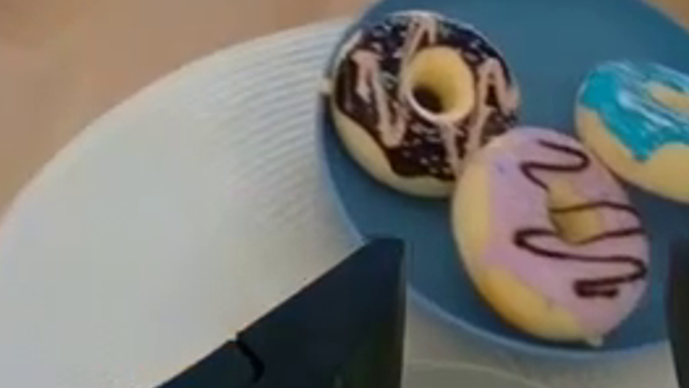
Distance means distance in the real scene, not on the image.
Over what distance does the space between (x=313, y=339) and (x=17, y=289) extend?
274mm

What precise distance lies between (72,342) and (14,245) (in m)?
0.046

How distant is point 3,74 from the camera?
37.7cm

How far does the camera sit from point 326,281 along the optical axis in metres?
0.090

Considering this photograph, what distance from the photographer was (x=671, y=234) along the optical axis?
1.103 feet

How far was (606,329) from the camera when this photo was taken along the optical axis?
0.299 m

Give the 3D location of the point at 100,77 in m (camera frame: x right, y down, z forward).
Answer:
(-0.105, -0.052, 0.382)

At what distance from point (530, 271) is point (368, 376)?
0.210m

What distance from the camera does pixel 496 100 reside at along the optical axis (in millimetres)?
346

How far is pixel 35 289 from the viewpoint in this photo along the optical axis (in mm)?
325

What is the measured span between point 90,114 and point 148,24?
0.184ft

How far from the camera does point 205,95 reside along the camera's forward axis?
37.9 cm

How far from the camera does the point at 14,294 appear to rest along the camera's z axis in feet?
1.063

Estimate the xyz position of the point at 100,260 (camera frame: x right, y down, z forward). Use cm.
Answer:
(-9.0, 2.4, 33.4)

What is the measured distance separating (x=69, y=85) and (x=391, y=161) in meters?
0.149

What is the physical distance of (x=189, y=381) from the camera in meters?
0.069

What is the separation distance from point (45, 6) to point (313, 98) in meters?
0.131

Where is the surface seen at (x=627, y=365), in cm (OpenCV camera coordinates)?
(11.1, 6.7, 32.8)
